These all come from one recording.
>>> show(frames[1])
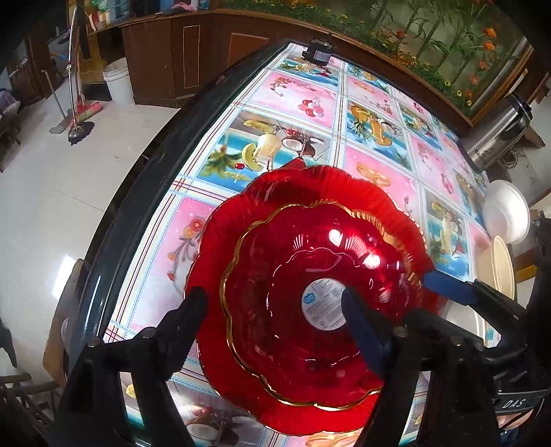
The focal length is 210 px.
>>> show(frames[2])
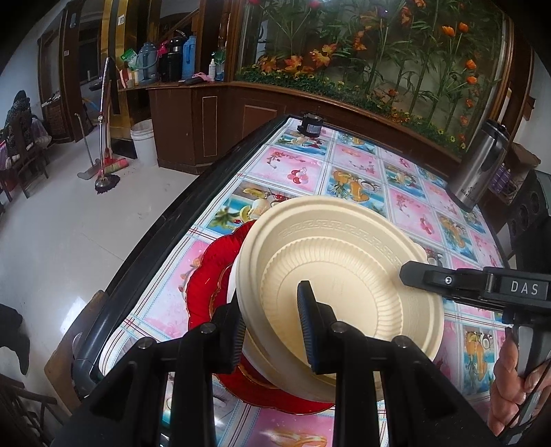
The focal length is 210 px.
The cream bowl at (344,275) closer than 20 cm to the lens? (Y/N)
Y
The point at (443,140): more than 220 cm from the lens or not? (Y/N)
N
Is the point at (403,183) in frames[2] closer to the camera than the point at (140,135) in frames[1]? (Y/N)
Y
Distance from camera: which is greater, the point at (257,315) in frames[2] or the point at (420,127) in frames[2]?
The point at (420,127) in frames[2]
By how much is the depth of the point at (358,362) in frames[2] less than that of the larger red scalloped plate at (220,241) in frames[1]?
7.6 cm
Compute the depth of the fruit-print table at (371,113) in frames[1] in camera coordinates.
32.0 cm
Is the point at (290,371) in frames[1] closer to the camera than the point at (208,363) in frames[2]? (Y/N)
N
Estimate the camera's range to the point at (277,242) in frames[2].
15.0 cm
